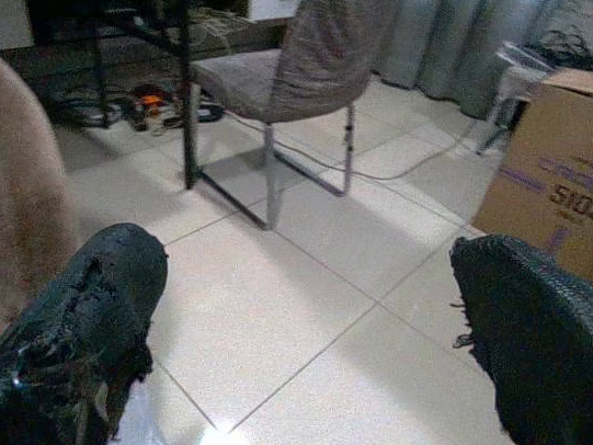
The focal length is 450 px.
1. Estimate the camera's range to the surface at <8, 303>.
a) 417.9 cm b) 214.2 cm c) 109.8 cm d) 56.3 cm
d) 56.3 cm
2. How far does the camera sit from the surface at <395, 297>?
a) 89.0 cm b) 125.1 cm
b) 125.1 cm
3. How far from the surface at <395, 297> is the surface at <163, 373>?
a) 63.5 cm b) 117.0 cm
a) 63.5 cm
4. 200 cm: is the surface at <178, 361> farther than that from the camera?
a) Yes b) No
b) No
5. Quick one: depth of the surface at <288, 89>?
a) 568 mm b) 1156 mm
b) 1156 mm
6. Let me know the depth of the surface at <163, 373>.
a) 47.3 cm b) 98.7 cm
b) 98.7 cm
